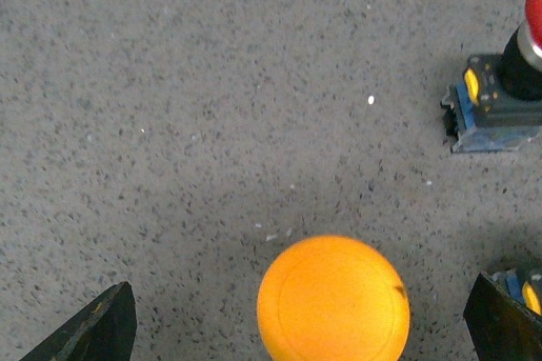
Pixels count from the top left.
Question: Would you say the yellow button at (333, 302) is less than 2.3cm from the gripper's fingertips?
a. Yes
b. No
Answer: a.

